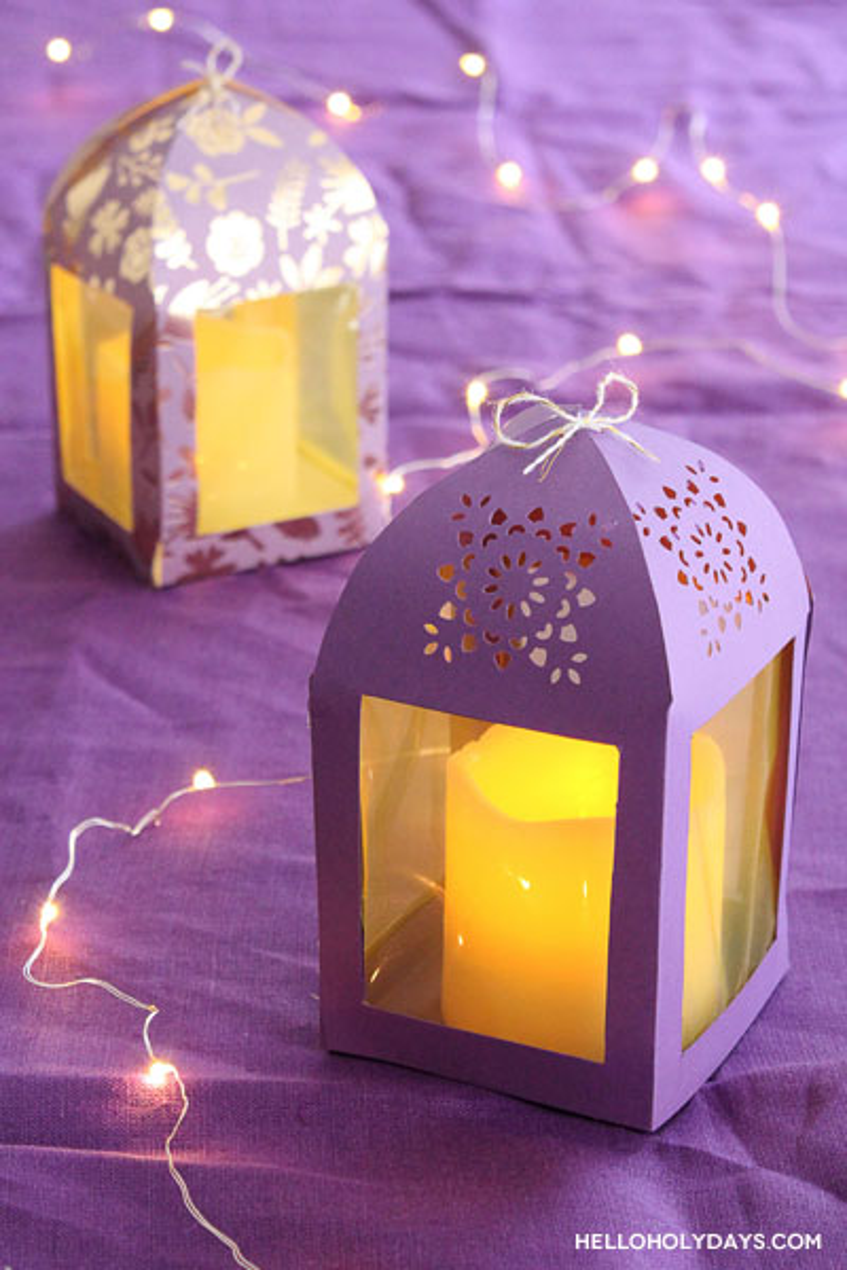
estimated depth of the glowing candle at column 530, row 890 (meters): 0.847
the twine bow at column 568, row 424 depth value (meters): 0.841
lens-to-purple paper lantern at column 560, row 773 distance (meters): 0.853
less depth (the surface at column 221, row 128 vs the surface at column 723, row 913): surface at column 723, row 913
